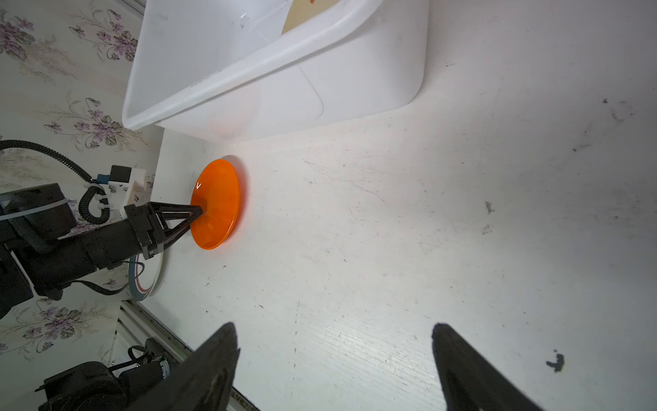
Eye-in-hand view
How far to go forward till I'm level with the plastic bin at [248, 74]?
Approx. 13.4 centimeters.
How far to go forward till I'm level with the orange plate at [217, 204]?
Approx. 31.8 centimeters.
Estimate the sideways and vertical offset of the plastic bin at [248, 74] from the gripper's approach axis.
Left: 6.3 centimeters; up: 9.2 centimeters.
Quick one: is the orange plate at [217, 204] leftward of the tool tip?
Yes.
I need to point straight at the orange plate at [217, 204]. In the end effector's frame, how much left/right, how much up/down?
Left: 21.4 centimeters; down: 10.5 centimeters.
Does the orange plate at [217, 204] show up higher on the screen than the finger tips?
Yes.
